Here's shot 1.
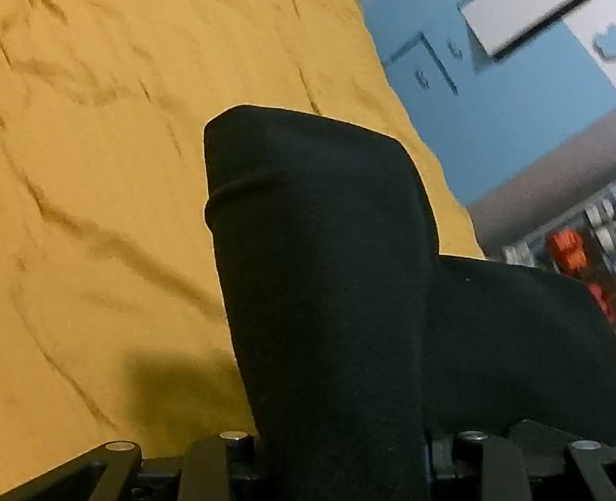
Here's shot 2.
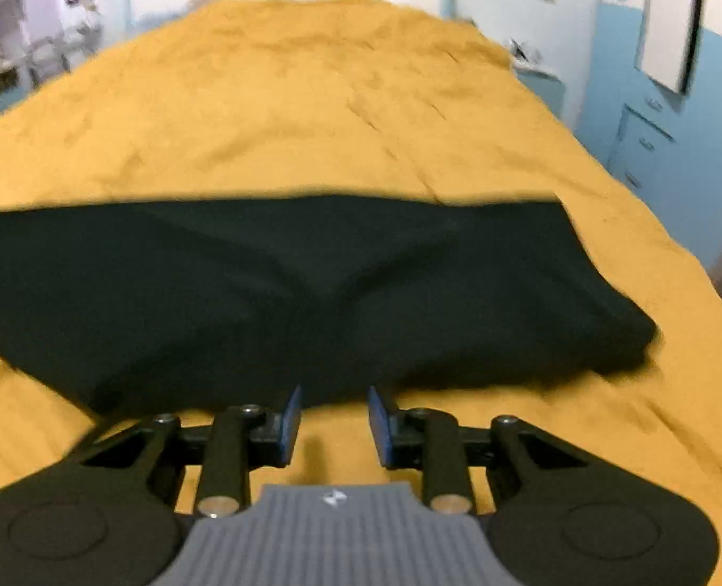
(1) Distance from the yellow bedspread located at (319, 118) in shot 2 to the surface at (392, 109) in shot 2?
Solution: ~13.3 cm
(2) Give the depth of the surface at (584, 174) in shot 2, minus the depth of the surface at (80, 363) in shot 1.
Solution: 22.9 cm
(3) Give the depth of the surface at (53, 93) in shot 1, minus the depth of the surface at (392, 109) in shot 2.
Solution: -27.7 cm
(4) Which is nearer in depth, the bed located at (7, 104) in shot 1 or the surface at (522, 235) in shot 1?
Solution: The bed located at (7, 104) in shot 1
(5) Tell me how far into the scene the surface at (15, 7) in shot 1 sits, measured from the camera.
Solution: ~32.3 cm
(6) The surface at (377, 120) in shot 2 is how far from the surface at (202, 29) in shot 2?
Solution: ~104.5 cm
